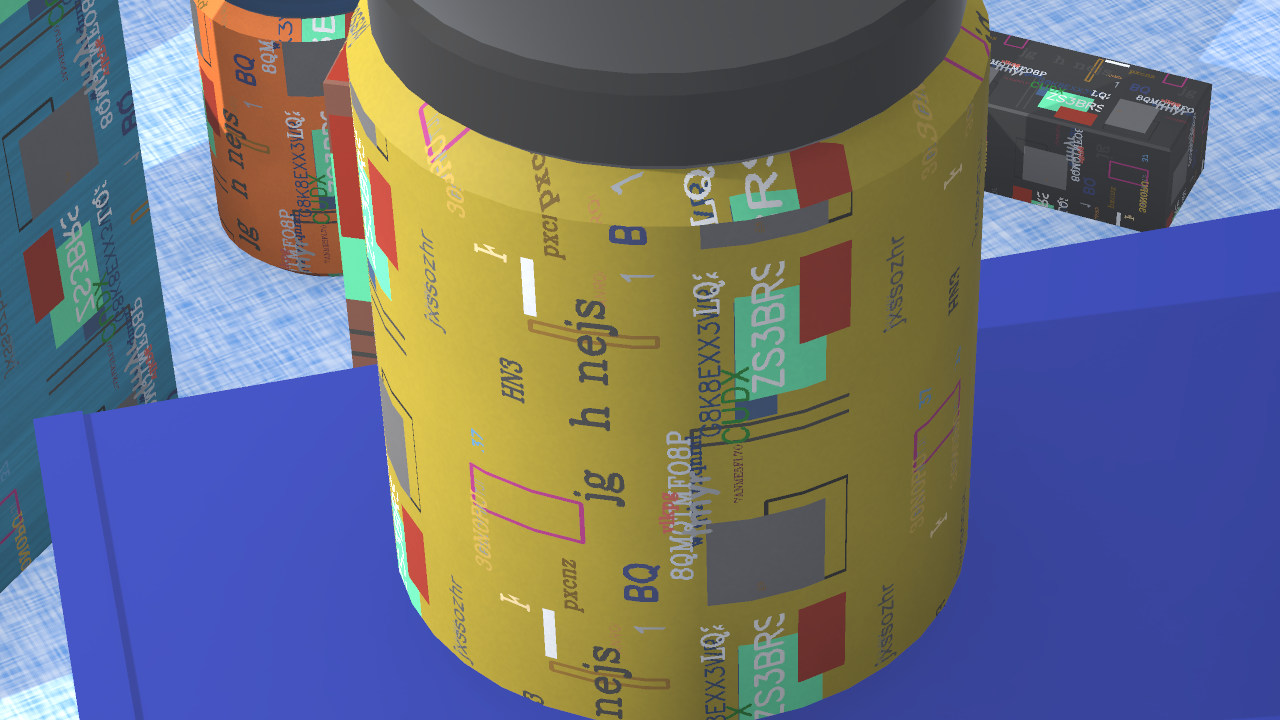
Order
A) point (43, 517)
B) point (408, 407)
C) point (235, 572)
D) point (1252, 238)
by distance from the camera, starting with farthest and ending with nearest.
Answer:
point (43, 517) > point (1252, 238) > point (235, 572) > point (408, 407)

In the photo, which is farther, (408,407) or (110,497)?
(110,497)

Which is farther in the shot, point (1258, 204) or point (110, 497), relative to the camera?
point (1258, 204)

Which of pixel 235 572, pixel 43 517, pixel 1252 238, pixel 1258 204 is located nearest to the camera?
pixel 235 572

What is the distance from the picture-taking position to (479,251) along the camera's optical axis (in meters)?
0.44

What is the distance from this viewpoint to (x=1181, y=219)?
1095 millimetres

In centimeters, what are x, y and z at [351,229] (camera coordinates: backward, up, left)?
(-88.7, 3.5, 7.7)

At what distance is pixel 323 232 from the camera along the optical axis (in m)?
1.06

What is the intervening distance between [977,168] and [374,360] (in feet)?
1.55

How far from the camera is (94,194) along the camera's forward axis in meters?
0.95

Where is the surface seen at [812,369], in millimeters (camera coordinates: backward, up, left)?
(-448, -1, -23)

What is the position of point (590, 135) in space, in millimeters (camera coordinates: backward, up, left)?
(-424, 29, 6)

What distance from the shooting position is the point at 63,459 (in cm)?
54.4

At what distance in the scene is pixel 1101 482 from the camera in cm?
53.4

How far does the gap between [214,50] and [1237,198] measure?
1.114 feet

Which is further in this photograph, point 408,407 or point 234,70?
point 234,70

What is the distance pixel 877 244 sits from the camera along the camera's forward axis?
441 mm

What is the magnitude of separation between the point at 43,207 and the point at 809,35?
1.773 ft

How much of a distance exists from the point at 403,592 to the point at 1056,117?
0.60 meters

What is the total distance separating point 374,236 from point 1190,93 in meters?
0.66

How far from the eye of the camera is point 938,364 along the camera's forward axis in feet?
1.54

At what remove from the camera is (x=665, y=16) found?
0.43 meters

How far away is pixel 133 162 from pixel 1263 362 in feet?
1.58
